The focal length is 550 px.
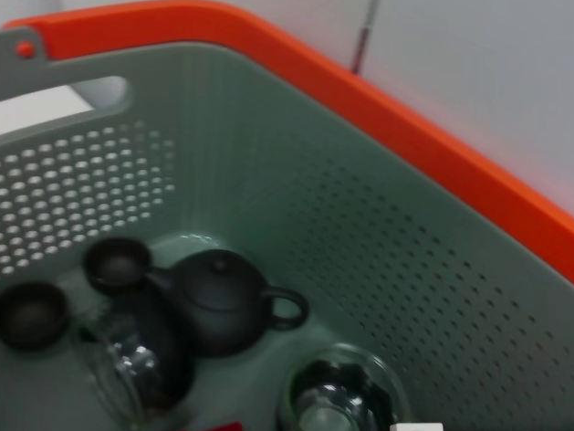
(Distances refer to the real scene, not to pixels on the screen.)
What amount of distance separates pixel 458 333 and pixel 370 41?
17.2 centimetres

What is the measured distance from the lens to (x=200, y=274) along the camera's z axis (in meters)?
0.367

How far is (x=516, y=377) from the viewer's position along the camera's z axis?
0.990ft

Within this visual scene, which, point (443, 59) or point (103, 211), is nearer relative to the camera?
point (443, 59)

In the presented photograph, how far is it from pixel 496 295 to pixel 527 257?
0.031 meters

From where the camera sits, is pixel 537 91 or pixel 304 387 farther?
pixel 304 387

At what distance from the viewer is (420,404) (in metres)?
0.366

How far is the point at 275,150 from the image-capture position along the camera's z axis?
14.40 inches

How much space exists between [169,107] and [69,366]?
179mm

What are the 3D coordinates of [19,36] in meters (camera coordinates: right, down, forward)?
(-0.135, -0.090, 0.283)

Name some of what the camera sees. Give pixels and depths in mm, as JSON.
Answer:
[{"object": "orange clip", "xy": [358, 99], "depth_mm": 303}, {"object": "dark teapot", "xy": [218, 298], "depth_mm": 359}]

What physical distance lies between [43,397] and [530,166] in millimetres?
306

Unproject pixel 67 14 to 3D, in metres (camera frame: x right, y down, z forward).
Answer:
(-0.117, -0.107, 0.299)

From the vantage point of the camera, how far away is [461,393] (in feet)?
1.102

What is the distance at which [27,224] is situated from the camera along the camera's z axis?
35.2 centimetres

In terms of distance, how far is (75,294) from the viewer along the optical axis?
395 mm

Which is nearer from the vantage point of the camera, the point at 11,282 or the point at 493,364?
the point at 493,364

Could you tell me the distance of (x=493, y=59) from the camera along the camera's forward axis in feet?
0.844
